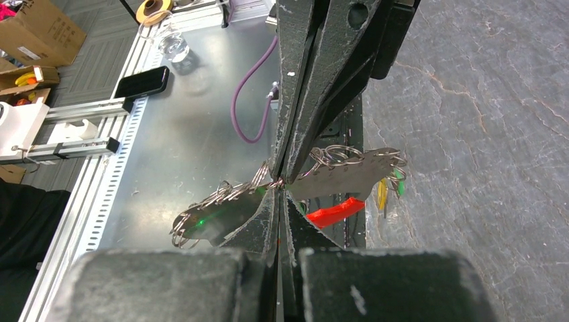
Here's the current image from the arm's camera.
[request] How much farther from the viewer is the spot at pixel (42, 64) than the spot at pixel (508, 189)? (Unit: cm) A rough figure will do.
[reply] 204
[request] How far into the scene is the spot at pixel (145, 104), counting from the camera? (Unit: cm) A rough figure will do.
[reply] 69
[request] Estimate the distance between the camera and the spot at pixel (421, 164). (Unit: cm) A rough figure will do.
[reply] 45
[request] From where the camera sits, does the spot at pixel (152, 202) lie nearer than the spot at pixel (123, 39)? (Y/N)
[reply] Y
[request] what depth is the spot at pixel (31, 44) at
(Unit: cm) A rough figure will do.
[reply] 226
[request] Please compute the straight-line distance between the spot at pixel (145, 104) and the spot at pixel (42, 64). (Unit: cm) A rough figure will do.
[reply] 255
